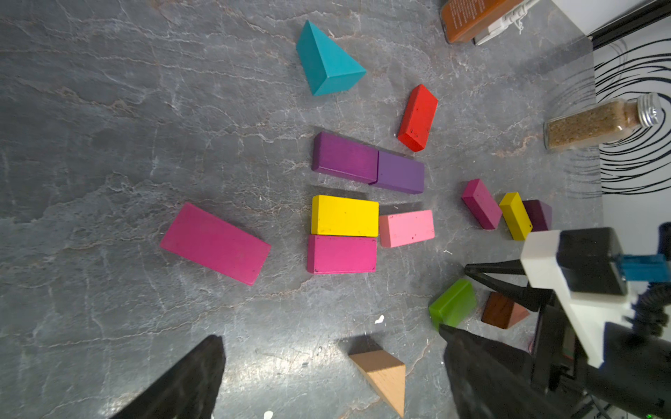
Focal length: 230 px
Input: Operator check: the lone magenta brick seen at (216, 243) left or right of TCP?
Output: left
